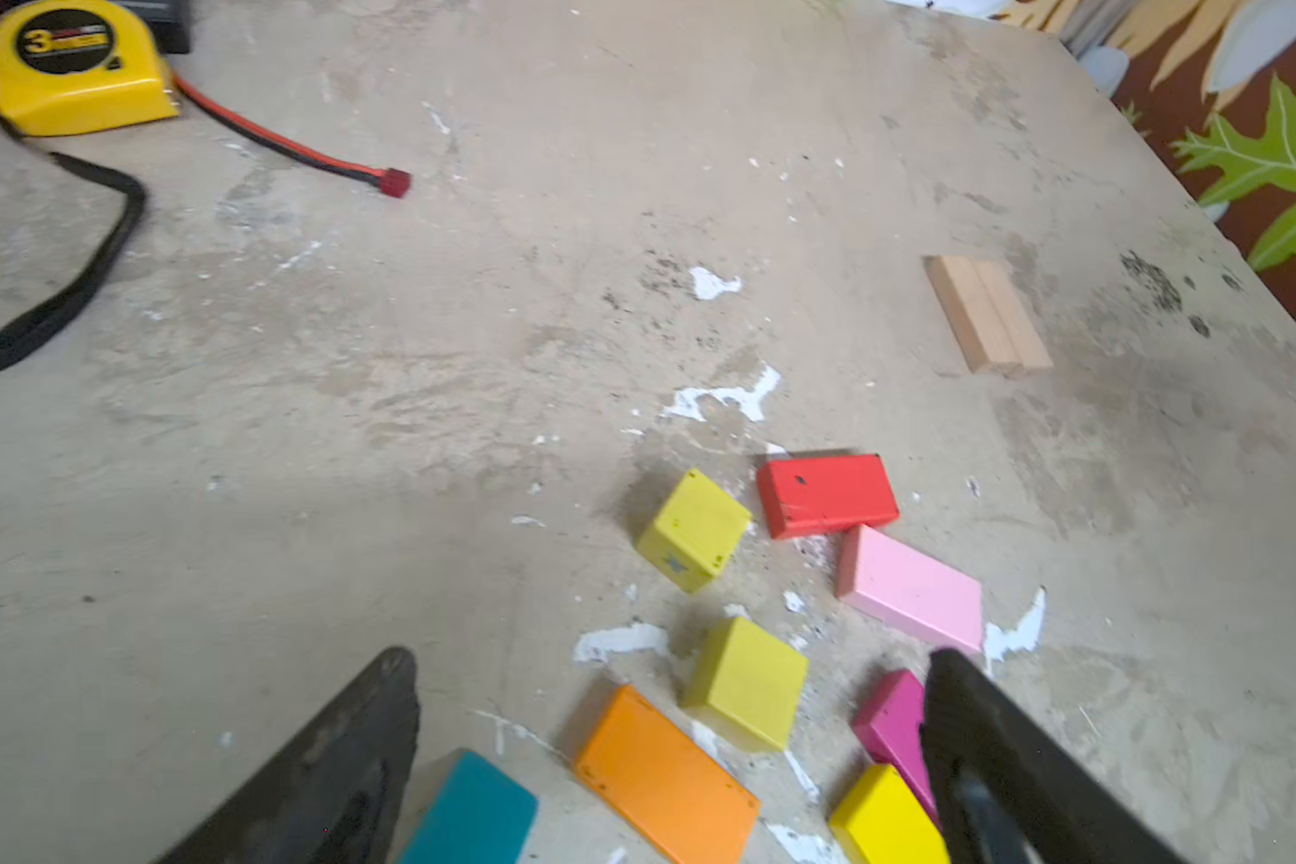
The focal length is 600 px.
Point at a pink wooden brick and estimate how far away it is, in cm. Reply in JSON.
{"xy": [897, 585], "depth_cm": 25.5}
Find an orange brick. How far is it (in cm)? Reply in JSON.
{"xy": [648, 770], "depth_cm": 19.3}
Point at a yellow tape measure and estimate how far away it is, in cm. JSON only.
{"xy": [79, 74], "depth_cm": 24.8}
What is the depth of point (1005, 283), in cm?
38.9
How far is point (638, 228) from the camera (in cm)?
33.5
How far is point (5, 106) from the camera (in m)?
0.240
